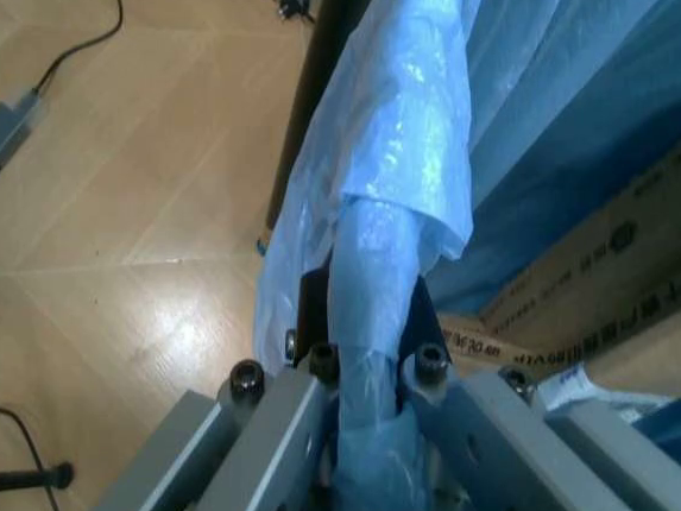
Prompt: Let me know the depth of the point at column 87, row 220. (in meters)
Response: 0.736

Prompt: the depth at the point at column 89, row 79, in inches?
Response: 30.8

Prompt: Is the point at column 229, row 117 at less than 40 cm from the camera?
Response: no

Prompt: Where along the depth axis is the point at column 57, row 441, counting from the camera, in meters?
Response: 0.663

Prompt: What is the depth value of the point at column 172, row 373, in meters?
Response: 0.729

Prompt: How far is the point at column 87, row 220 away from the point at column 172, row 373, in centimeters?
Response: 28.4

